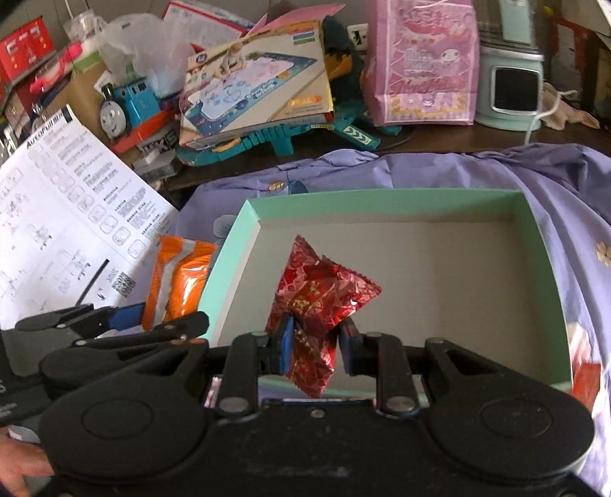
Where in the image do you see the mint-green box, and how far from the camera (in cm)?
(542,268), 22.9 centimeters
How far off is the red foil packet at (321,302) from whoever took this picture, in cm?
13.0
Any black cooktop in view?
No.
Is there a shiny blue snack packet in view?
No.
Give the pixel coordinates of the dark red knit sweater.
Not in the image.
